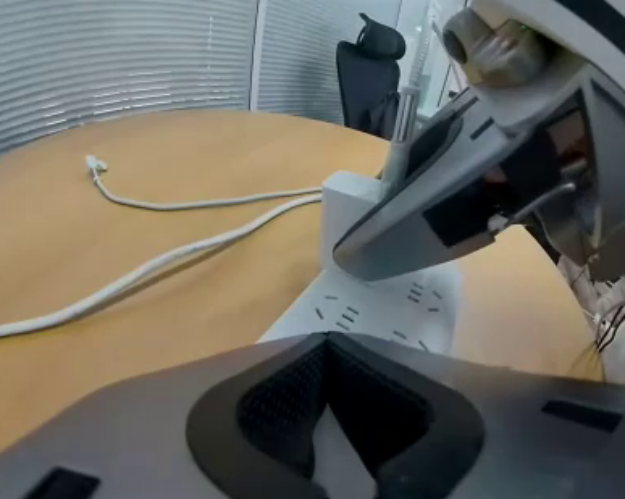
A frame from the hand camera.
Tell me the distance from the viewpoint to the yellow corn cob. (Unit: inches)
The camera can't see the yellow corn cob from here.
Give the pixel coordinates of a power strip.
(391, 309)
